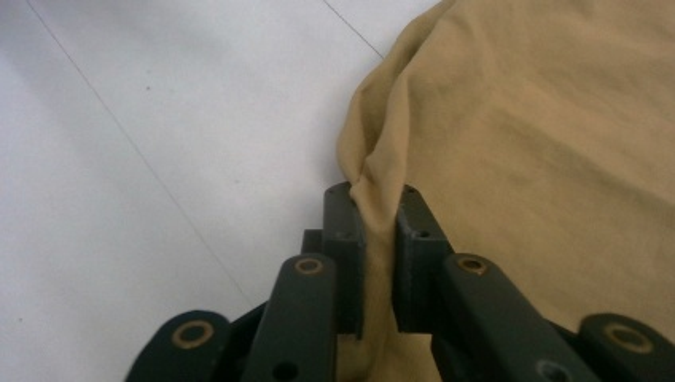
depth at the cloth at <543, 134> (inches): 4.1
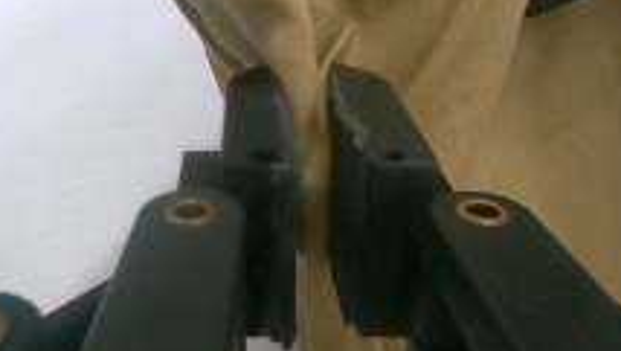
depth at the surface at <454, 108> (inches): 4.7
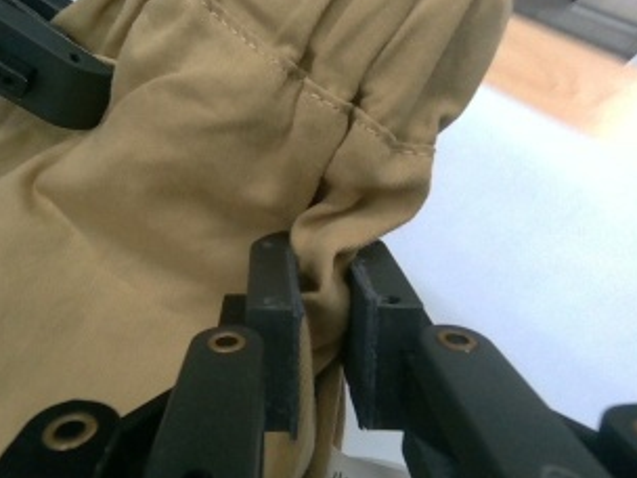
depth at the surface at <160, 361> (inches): 4.1
